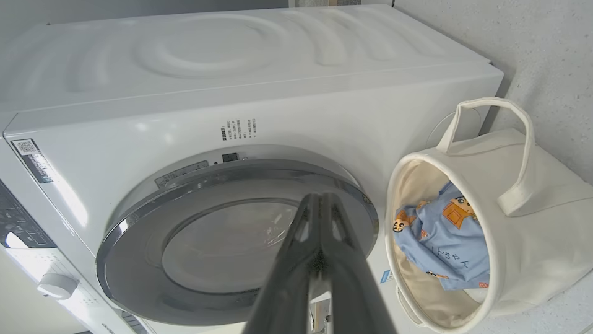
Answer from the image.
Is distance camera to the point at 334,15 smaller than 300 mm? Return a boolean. false
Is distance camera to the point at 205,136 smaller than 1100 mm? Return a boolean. true
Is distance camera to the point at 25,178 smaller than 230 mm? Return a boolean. false
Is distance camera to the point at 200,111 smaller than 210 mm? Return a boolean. false
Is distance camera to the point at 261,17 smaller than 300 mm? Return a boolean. false
